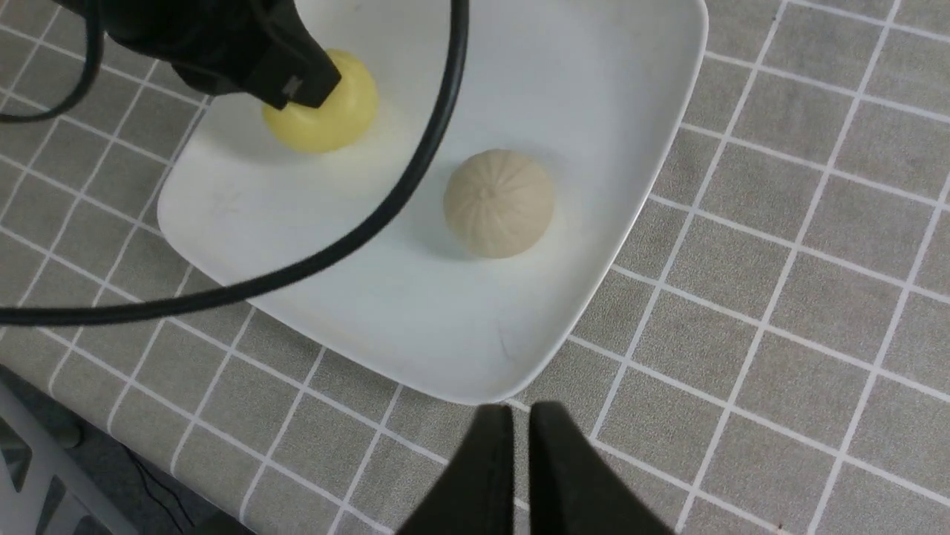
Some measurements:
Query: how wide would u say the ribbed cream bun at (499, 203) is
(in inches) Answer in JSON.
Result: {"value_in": 2.1}
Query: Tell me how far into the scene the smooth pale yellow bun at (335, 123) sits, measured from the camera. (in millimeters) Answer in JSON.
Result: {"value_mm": 340}
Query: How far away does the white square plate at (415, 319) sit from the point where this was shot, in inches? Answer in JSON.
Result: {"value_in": 13.4}
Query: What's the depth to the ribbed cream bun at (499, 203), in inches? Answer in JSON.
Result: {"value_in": 11.9}
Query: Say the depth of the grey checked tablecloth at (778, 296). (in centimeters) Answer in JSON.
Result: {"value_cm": 30.5}
